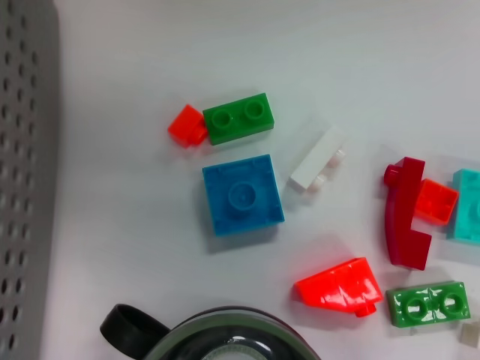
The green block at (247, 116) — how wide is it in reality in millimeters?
17mm

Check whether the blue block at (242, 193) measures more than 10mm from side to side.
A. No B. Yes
B

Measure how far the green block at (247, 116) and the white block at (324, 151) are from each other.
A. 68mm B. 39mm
B

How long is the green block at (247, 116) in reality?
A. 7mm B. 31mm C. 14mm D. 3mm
B

